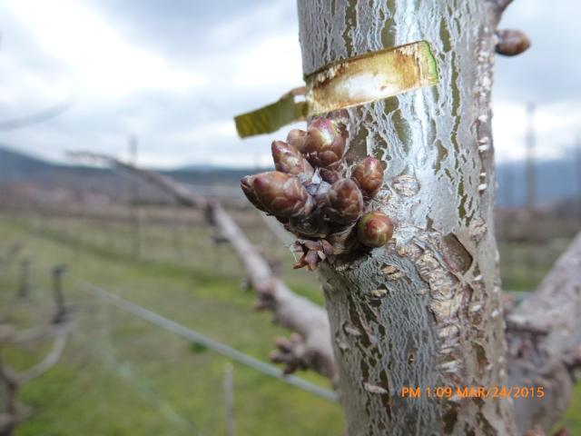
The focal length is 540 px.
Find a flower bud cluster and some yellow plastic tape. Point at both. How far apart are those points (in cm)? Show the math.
Flower bud cluster: pixel (320, 193), depth ~ 12.7 cm
Yellow plastic tape: pixel (347, 86), depth ~ 13.7 cm
Offset in the image plane ~ 2.9 cm
Depth offset = 13.7 - 12.7 = 1.0 cm
Distance = sqrt(offset in the image plane**2 + depth offset**2) = sqrt(2.9**2 + 1.0**2) = 3.1 cm
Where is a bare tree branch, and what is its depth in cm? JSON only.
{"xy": [255, 270], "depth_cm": 31.2}
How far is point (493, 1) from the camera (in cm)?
15.2
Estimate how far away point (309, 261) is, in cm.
12.7
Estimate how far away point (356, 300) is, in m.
0.141
